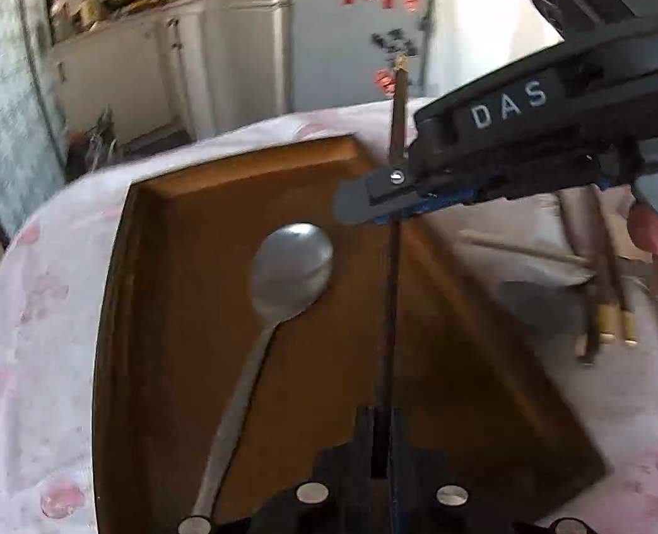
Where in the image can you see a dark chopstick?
[393, 306]

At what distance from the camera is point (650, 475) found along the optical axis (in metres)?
0.108

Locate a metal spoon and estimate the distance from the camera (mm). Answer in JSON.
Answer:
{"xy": [282, 280], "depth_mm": 182}

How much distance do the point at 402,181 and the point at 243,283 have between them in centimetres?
10.8

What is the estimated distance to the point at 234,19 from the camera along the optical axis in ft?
2.791

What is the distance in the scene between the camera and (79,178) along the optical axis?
1.352m

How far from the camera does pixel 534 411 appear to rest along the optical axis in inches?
5.09

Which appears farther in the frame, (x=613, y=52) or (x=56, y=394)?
(x=56, y=394)

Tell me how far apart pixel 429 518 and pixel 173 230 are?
0.227 metres

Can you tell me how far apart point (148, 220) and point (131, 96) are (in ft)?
6.166

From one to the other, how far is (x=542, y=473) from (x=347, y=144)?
0.253m

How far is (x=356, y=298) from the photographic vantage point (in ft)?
0.618

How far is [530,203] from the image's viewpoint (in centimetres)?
26.2

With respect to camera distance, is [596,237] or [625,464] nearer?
[625,464]

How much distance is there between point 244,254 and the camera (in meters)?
0.218

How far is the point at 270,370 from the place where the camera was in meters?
0.160

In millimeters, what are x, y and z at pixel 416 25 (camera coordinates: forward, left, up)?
(829, -195, 622)

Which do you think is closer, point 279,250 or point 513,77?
point 513,77

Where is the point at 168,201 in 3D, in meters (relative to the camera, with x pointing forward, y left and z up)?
(0.265, 0.118, 0.050)

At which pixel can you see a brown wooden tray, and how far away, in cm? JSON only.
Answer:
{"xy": [182, 343], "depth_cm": 17.4}
